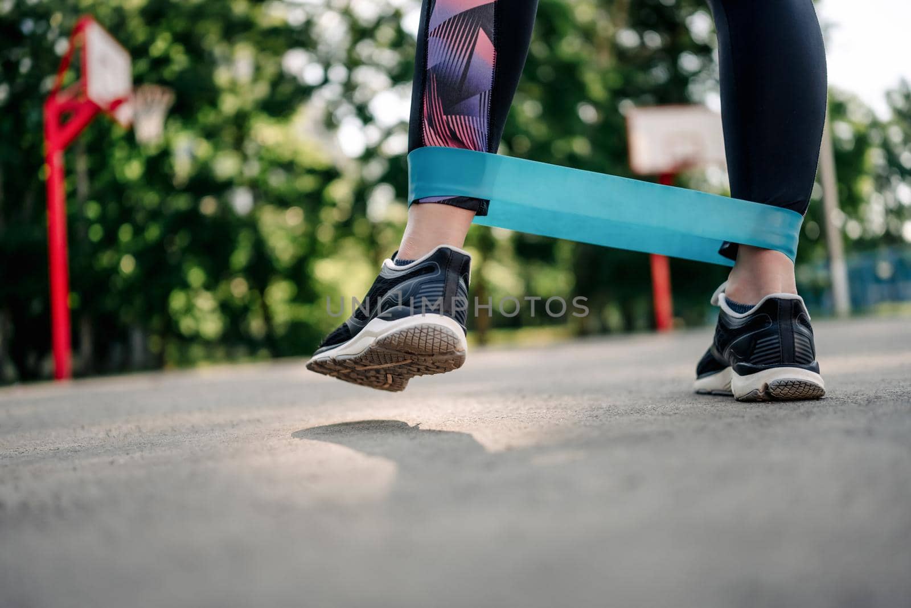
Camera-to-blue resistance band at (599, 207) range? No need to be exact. The depth is 99 cm.
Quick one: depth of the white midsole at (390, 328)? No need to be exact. 93 cm.
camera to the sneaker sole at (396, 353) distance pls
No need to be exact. Maybe 94 cm.
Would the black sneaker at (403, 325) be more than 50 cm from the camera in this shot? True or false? true
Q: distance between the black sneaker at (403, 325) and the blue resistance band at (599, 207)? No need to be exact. 22 cm or so.
